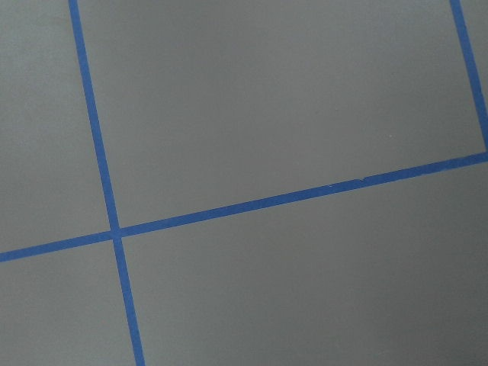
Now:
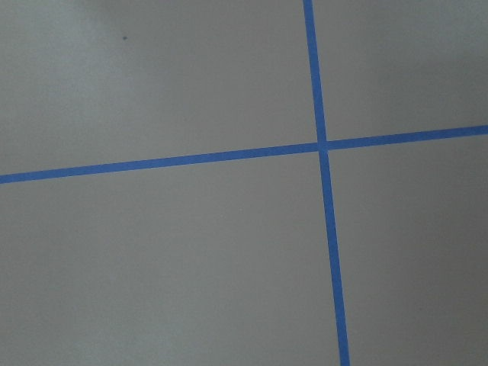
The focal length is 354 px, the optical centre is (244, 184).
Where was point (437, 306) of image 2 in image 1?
out of view
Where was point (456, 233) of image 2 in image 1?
[257, 317]
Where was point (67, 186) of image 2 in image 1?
out of view
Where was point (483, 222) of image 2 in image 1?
[282, 303]
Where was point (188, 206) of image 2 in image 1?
[4, 315]
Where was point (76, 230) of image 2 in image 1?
out of view
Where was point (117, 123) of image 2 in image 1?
out of view
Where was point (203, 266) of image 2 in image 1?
out of view
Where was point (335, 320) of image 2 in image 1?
out of view
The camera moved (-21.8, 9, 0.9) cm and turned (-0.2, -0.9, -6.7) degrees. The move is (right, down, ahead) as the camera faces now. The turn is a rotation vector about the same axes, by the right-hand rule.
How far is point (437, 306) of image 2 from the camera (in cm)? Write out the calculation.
In image 1: out of view, so can't triangulate
Depth ≈ 36.8 cm
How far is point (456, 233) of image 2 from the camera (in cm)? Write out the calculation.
In image 1: (257, 317)
Lens distortion: small
Without the rotation = (257, 317) rotated by (0.2, 0.9, 6.7) degrees = (247, 317)
Parallax in x = 247 − 456 = -209 px
Pixels from centre = 247 − 244 = 3 px
Depth = (focal length × move right − pixels from centre × move ahead) / parallax = (354 × (-21.8) − 3 × 0.9) / (-209) = (-7717.2 − 2.7) / (-209) = -7719.9 / (-209) = 36.9 cm
